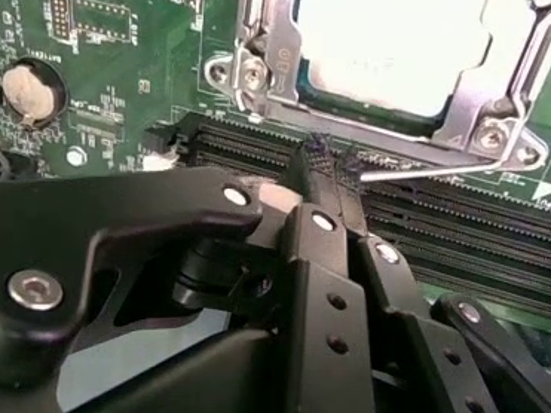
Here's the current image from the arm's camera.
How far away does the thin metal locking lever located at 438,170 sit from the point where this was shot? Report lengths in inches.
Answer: Looks like 7.0 inches.
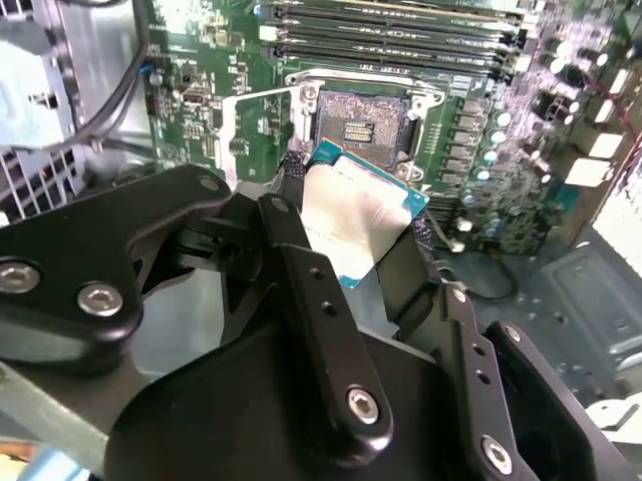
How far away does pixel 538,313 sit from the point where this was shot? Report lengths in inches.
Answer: Looks like 10.6 inches.
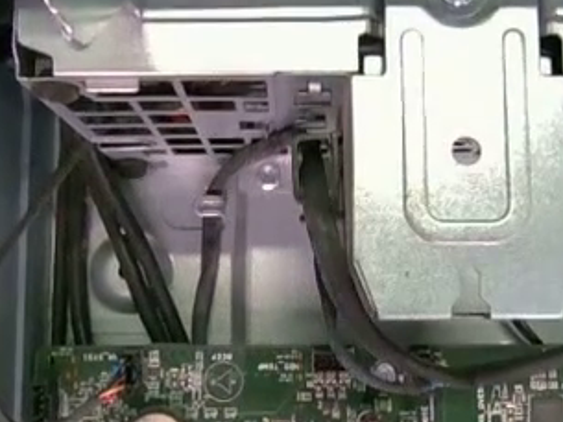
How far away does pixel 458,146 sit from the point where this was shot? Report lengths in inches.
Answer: Looks like 6.2 inches.
